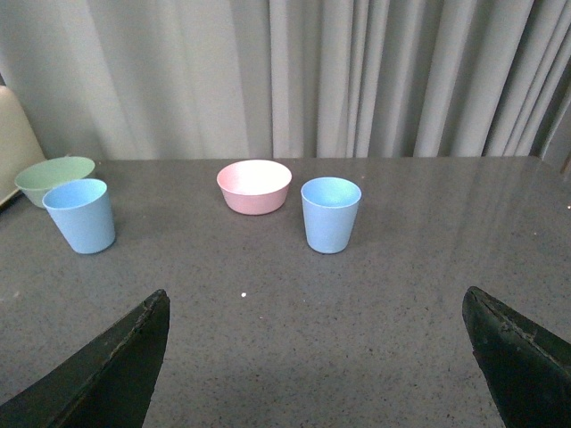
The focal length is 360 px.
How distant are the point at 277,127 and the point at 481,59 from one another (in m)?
0.392

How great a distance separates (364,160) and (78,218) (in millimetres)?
521

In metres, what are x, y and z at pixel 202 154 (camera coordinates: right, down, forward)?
(-0.175, -0.135, 0.753)

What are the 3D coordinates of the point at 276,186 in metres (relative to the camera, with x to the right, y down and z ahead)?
(-0.016, -0.053, 0.606)

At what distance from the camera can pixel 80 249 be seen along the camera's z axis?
473mm

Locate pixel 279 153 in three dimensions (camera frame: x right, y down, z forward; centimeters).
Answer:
(-1.2, -13.4, 73.8)

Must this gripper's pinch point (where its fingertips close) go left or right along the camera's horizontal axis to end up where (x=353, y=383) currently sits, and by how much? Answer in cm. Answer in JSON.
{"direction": "right", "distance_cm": 5.5}

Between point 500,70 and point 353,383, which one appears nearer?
point 353,383

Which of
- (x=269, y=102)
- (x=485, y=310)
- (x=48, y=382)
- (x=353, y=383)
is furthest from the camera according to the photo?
(x=269, y=102)

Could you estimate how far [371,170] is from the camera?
69.0 centimetres

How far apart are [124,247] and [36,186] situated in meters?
0.248

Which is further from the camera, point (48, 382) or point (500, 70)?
point (500, 70)

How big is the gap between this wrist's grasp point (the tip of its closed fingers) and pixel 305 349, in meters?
0.278

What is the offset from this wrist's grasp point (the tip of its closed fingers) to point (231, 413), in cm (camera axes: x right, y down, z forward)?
(-5.4, 14.5, 20.3)

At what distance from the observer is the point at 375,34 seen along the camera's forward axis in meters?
0.593

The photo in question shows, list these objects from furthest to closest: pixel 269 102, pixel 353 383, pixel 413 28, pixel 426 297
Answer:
pixel 269 102
pixel 413 28
pixel 426 297
pixel 353 383

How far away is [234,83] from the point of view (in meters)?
0.648

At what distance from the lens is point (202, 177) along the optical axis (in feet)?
2.180

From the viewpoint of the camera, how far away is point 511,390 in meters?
0.081

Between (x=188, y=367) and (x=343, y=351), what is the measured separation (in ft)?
0.498

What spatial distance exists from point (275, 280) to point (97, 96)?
0.506 m

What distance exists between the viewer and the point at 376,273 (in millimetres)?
448

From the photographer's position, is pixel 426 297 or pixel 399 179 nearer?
pixel 426 297

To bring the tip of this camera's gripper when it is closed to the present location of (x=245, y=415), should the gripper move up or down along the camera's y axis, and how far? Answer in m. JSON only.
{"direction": "down", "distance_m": 0.146}

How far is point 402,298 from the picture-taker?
41.1 cm

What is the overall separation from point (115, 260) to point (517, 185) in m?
0.674

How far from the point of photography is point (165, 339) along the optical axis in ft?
0.313
